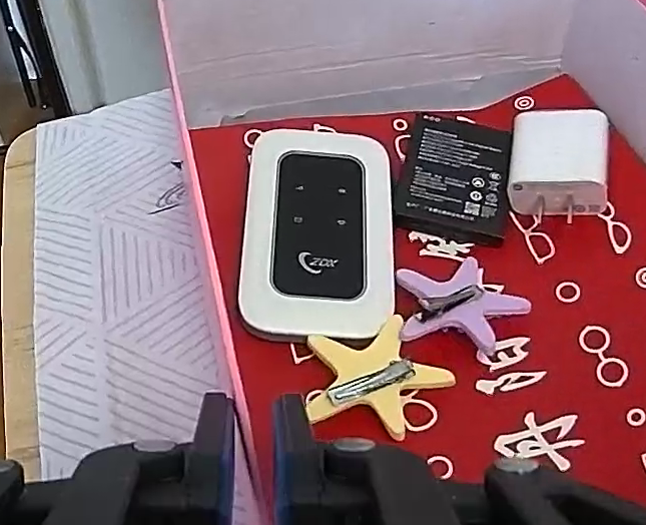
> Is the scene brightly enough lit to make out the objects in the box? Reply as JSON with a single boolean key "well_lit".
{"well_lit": true}
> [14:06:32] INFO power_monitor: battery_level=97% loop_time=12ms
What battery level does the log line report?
97%
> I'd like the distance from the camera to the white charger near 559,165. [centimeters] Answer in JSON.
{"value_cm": 29.7}
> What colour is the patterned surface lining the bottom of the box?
The bottom of the box is red with white markings.
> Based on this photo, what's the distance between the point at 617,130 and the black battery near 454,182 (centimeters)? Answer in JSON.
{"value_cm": 8.9}
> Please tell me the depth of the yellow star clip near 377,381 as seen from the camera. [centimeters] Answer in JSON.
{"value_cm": 25.3}
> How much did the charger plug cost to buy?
I can't tell the charger plug's price from the photo.
